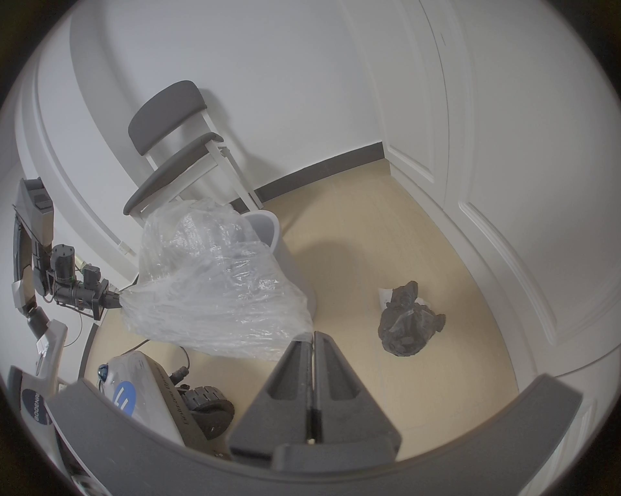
the point at (432, 360) vs the point at (415, 273) nearer camera: the point at (432, 360)
the point at (182, 117) vs the point at (377, 354) closest: the point at (377, 354)
depth at the point at (187, 116): 0.507m
the point at (379, 391) camera distance: 0.236m
distance camera to the point at (241, 175): 0.774m
direct distance the point at (187, 116)–the point at (241, 175): 0.388m
